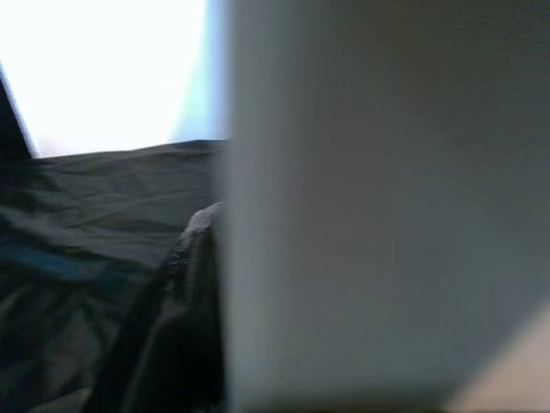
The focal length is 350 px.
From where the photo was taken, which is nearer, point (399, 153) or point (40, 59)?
point (399, 153)

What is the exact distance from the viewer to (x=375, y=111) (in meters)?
0.05

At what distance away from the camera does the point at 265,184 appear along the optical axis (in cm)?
5.1

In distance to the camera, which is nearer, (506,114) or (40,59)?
(506,114)

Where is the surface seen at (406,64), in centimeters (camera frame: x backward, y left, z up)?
(-4.4, -1.6, 1.8)

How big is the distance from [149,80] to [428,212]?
1.758 ft

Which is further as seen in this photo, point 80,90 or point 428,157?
point 80,90

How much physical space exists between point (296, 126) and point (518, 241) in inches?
1.39

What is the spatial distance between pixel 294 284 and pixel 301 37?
35 mm

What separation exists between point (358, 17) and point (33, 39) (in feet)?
1.70

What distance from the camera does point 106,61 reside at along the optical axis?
46.9 cm

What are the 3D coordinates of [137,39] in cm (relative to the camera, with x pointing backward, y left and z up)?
(-47.5, 19.7, 22.8)

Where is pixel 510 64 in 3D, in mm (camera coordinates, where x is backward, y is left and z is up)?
(-42, -28, 17)

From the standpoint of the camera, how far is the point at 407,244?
51 millimetres

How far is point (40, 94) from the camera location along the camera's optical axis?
1.472ft

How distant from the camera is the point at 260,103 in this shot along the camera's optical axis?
0.157ft

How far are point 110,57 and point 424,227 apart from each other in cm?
52.9

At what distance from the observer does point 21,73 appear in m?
0.43

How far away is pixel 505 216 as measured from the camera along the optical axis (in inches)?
1.89

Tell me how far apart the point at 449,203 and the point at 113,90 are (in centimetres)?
53.6

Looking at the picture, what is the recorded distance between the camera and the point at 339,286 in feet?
0.18
